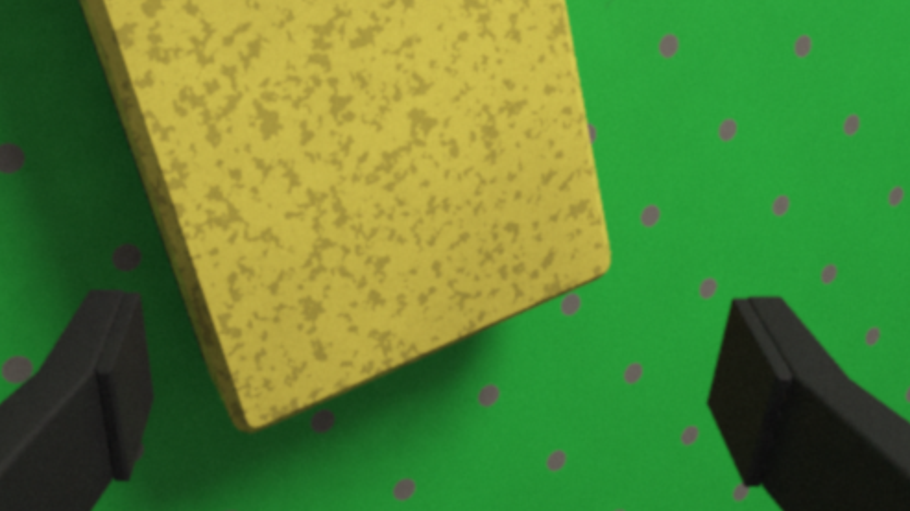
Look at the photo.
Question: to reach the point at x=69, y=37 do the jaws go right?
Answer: nope

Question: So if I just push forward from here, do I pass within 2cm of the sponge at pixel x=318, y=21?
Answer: nope

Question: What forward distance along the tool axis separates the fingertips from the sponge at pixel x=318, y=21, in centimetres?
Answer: 2.2cm

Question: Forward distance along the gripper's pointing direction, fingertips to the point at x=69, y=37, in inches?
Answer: 1.3in

